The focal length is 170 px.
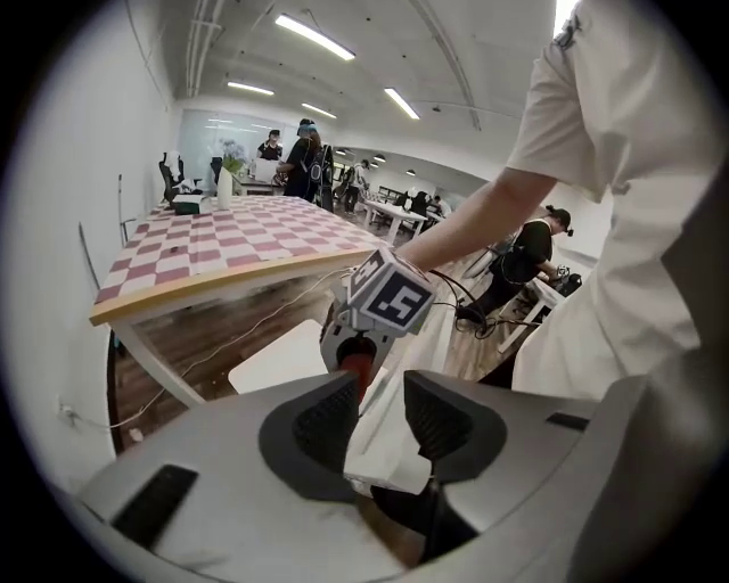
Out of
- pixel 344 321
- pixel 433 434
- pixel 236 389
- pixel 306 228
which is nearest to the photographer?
pixel 433 434

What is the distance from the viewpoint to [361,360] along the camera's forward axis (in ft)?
0.69

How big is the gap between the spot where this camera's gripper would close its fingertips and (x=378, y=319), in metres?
0.07

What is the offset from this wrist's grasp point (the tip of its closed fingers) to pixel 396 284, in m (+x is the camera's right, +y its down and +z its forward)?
(0.014, -0.056, 0.053)

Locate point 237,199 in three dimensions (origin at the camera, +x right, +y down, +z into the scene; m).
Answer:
(-0.816, -0.518, 0.801)

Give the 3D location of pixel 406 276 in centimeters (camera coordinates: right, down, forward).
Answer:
(3.0, -1.0, 16.0)

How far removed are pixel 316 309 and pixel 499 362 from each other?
71.89 inches

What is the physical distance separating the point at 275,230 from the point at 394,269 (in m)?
0.61

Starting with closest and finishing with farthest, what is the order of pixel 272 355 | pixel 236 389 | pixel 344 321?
pixel 344 321 < pixel 236 389 < pixel 272 355

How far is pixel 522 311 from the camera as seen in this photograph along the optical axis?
2582 millimetres

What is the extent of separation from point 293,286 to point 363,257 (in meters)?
1.05

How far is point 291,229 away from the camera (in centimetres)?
62.7

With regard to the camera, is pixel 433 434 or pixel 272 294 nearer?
pixel 433 434

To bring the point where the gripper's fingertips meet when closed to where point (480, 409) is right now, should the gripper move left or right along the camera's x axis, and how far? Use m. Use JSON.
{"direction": "right", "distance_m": 0.036}

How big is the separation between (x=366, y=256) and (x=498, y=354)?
1.80m

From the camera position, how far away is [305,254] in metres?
0.49

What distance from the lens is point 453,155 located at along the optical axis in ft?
11.85

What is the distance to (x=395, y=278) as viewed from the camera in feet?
0.53

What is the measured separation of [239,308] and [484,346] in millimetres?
2264

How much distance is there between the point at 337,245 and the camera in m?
0.61

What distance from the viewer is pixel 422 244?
0.24 meters

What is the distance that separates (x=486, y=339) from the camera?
167.6 centimetres

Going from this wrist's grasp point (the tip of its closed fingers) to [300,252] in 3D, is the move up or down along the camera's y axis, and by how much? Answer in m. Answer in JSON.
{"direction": "up", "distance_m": 0.158}

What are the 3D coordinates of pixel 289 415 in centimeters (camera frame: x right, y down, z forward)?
(-3.4, 5.2, 5.6)

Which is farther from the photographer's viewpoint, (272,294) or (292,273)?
(272,294)

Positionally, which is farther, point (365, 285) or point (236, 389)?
point (236, 389)

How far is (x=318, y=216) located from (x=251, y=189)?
128.9cm
